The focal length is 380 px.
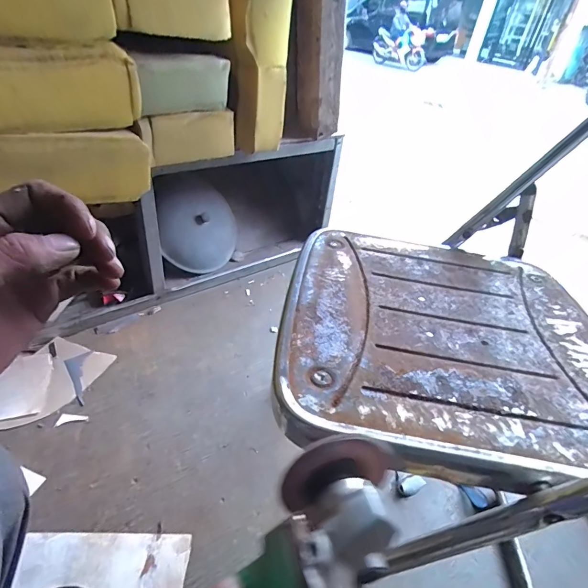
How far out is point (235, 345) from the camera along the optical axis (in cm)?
93.7

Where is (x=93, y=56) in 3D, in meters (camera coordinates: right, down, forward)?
(-0.313, -0.372, 0.586)

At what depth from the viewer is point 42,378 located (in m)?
0.773

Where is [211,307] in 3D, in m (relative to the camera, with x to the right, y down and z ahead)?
(-0.230, 0.038, 1.047)

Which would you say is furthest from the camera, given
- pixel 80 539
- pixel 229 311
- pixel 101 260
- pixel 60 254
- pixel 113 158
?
pixel 229 311

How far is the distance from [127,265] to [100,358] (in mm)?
284

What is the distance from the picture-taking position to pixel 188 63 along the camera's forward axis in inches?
27.58

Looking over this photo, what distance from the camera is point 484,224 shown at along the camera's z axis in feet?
1.892

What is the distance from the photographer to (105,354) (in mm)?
857

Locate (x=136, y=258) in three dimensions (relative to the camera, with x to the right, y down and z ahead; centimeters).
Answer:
(-42.9, -9.7, 101.9)

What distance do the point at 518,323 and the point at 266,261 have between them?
83.2 centimetres

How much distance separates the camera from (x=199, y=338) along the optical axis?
0.939m

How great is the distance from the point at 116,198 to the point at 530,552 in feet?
3.237

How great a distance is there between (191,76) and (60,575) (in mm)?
854

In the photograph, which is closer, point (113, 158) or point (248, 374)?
point (113, 158)

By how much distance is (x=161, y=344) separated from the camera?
2.987 ft

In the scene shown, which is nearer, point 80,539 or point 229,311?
point 80,539

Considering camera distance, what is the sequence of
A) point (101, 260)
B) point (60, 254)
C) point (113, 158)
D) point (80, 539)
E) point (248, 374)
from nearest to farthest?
point (60, 254) → point (101, 260) → point (80, 539) → point (113, 158) → point (248, 374)

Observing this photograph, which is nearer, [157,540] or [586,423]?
[586,423]

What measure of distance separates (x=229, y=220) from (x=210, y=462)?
669 millimetres

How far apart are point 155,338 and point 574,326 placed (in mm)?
830

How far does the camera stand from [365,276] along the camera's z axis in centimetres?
49.5

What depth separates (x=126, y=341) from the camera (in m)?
0.898
